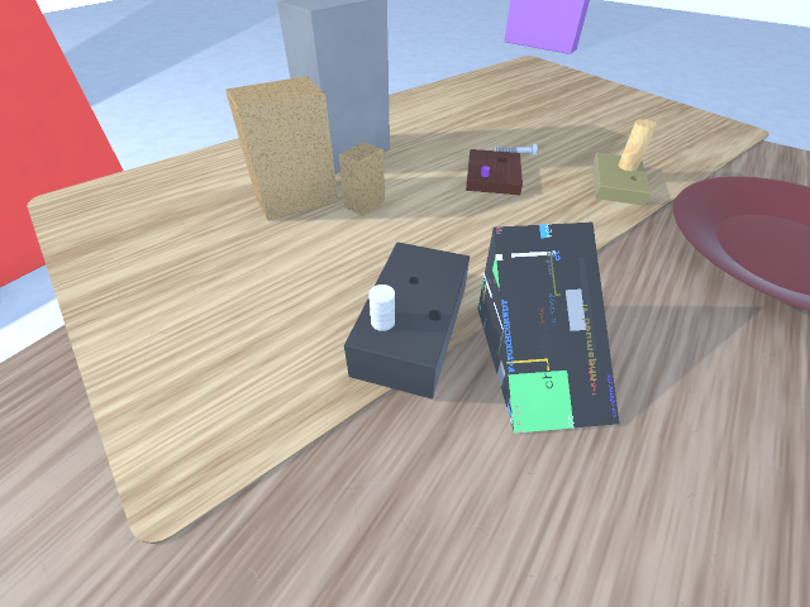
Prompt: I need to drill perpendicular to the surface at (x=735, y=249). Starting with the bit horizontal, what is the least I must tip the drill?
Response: 89 degrees

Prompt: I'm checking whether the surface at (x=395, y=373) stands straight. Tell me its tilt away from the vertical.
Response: 0 degrees

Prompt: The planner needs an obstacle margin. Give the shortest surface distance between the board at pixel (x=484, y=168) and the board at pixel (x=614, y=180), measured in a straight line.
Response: 7cm

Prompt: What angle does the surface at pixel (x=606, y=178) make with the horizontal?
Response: 1 degree

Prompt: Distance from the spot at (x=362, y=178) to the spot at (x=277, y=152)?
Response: 7cm

